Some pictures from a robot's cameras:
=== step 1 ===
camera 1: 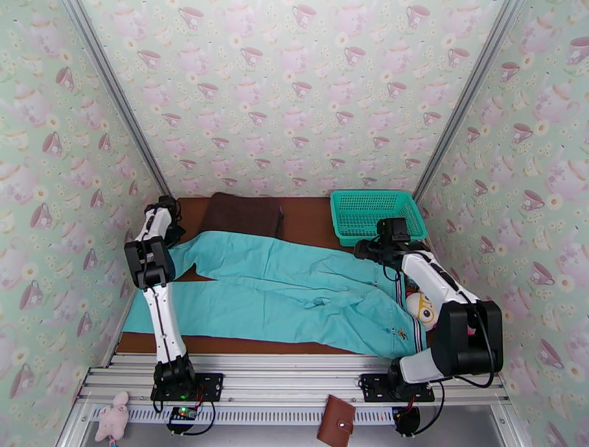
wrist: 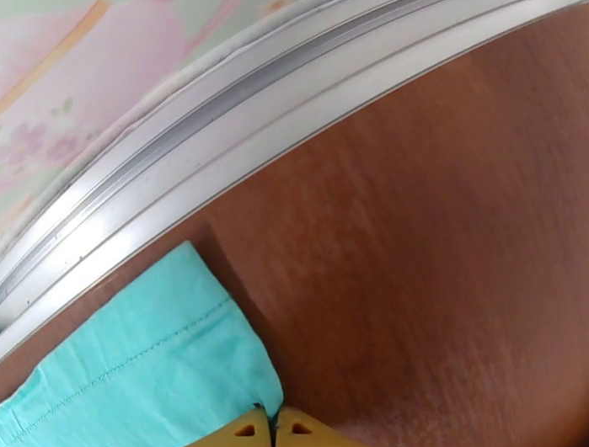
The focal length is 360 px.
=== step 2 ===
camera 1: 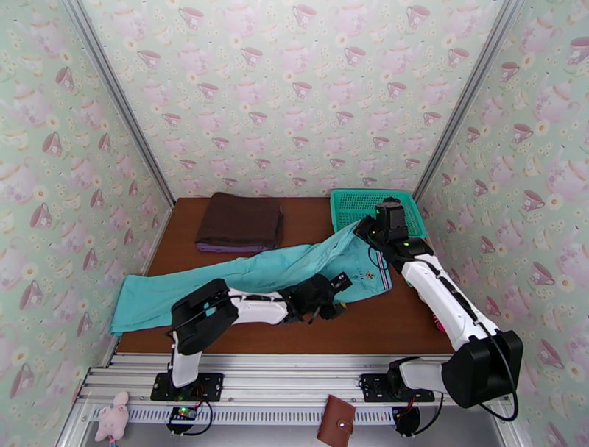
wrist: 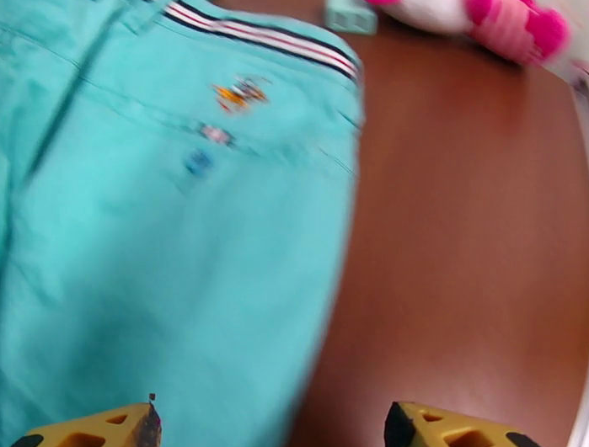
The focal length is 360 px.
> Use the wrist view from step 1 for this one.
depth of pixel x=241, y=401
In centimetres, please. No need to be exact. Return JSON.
{"result_cm": 9}
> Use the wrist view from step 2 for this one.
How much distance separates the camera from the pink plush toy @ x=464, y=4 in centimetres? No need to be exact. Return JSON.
{"result_cm": 22}
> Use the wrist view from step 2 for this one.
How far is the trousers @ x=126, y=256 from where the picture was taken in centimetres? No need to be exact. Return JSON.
{"result_cm": 15}
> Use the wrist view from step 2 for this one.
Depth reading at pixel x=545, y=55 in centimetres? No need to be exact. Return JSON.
{"result_cm": 22}
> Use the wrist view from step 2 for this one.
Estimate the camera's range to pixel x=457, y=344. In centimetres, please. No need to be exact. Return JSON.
{"result_cm": 14}
